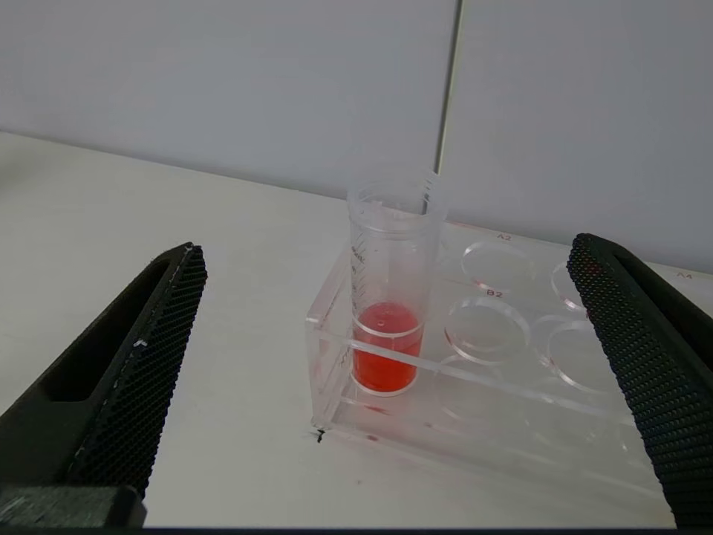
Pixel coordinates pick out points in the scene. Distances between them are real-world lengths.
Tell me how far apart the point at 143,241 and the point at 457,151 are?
0.214m

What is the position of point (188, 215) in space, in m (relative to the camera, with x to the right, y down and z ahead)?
(-0.119, -0.037, 0.341)

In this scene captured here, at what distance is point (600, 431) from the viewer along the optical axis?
0.201m

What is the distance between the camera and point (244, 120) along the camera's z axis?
13.64 inches

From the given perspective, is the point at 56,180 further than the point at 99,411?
Yes

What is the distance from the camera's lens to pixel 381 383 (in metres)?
0.193

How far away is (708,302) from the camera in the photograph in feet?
0.925

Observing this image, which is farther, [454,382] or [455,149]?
[455,149]

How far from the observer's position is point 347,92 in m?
0.308

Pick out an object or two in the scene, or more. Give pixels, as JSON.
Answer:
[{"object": "rack", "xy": [502, 402]}]

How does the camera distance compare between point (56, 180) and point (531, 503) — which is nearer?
point (531, 503)

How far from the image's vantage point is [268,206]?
13.70 inches

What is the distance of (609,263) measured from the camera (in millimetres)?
109

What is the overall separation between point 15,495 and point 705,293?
0.338 metres

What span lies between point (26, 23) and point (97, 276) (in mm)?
208

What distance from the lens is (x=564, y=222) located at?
319 millimetres

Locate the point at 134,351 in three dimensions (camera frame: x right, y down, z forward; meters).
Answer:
(-0.041, 0.015, 0.087)

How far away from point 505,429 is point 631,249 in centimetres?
17.7
